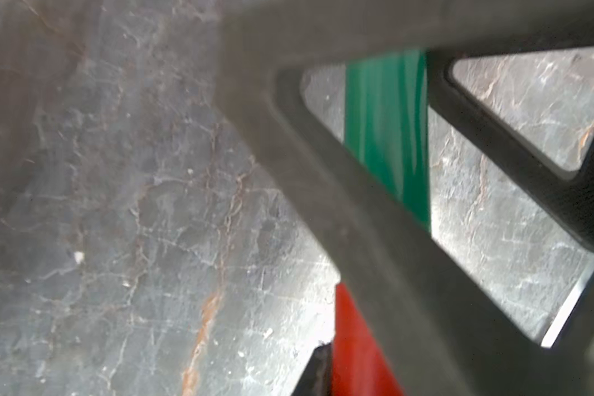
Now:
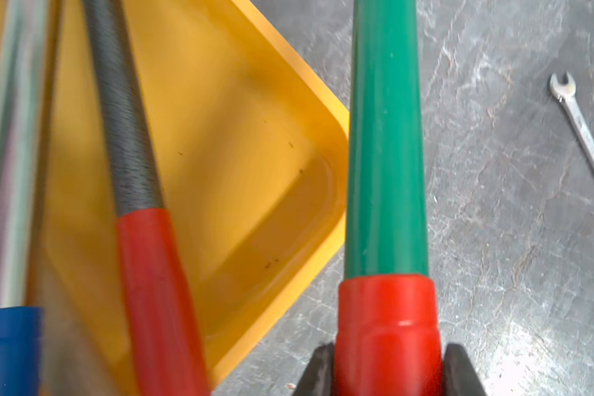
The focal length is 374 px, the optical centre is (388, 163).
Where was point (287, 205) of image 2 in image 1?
out of view
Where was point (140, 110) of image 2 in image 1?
out of view
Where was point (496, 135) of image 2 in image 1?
out of view
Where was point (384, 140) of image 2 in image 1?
moved
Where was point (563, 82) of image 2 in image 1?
out of view
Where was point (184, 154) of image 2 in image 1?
out of view
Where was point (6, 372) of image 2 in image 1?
out of view
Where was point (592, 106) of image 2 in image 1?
out of view
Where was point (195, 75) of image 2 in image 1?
out of view
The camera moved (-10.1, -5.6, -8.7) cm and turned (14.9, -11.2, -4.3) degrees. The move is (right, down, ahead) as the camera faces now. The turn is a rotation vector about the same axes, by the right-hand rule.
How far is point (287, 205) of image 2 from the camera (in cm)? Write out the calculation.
Match in image 1: out of view, so can't triangulate
Depth ~ 26.4 cm
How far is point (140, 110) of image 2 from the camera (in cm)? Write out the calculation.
Match in image 1: out of view, so can't triangulate
Depth ~ 21.6 cm
